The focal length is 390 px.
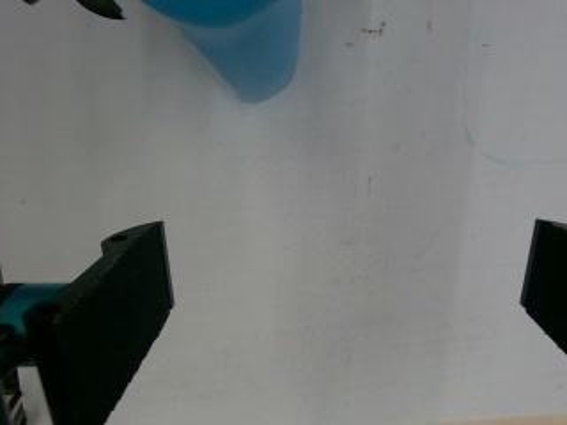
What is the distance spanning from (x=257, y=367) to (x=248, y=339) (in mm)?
22

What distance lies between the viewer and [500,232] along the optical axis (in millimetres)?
256

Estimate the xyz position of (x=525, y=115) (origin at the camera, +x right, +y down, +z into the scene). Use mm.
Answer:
(159, -64, 244)

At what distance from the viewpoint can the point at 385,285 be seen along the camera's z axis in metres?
0.260

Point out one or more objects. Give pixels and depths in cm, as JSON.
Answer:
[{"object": "bottle", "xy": [234, 34], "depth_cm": 9.8}]

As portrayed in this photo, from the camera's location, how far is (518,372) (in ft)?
0.892

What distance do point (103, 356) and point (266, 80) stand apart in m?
0.144

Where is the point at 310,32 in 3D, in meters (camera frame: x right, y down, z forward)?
(0.017, -0.109, 0.233)

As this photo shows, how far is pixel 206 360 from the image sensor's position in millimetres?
266

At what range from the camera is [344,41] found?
23.4 centimetres

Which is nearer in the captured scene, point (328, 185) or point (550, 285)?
point (550, 285)

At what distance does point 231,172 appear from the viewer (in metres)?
0.246

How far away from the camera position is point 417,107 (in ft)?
0.792

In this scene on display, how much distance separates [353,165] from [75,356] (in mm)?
208

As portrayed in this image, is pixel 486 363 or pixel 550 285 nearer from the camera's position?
pixel 550 285

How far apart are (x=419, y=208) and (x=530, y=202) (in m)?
0.079

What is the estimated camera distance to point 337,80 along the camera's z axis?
238mm

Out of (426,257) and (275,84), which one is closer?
(275,84)
